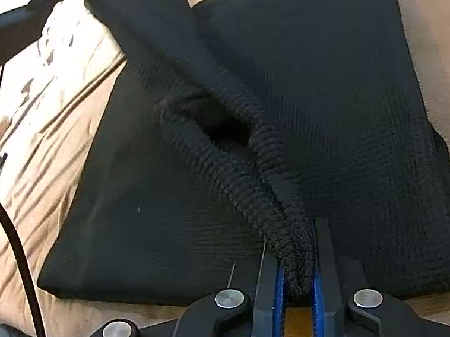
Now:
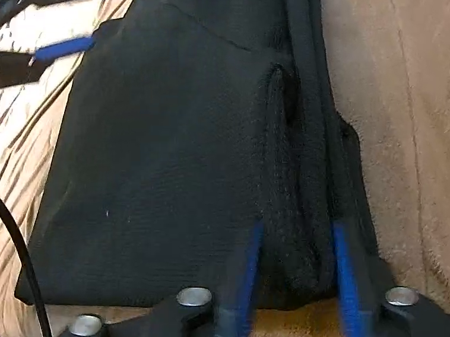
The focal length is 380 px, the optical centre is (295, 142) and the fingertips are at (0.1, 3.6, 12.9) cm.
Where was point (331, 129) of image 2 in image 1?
[422, 139]
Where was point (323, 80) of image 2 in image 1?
[412, 91]
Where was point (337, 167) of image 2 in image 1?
[428, 176]
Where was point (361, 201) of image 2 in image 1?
out of view
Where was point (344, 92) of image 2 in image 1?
[432, 104]
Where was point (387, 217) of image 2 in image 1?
out of view
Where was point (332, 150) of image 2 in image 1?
[423, 160]
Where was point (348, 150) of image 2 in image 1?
[440, 161]
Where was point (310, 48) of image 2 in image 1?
[396, 58]
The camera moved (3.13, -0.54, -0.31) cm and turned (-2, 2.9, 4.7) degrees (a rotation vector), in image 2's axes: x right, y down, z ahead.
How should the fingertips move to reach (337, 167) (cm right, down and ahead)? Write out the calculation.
In image 1: (428, 176)
Lens distortion: too large to triangulate
Estimated depth ≈ 13.5 cm
Right of the camera = (x - centre x) × depth / focal length = (337 - 295) × 13.5 / 380 = 1.5 cm
Down from the camera = (y - centre y) × depth / focal length = (167 - 142) × 13.5 / 380 = 0.9 cm
From the fingertips = (right, down, depth) - fingertips = (1.5, 0.9, 13.5) - (0.1, 3.6, 12.9) = (1.4, -2.7, 0.6) cm
Would closing now pinch that exact spot? no
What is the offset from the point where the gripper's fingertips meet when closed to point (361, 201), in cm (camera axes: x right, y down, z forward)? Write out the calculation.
In image 1: out of view, so can't triangulate
Estimated depth ≈ 14.0 cm
Right of the camera = (x - centre x) × depth / focal length = (361 - 295) × 14.0 / 380 = 2.4 cm
Down from the camera = (y - centre y) × depth / focal length = (201 - 142) × 14.0 / 380 = 2.2 cm
From the fingertips = (right, down, depth) - fingertips = (2.4, 2.2, 14.0) - (0.1, 3.6, 12.9) = (2.3, -1.4, 1.1) cm
Would closing now pinch that exact spot? maybe
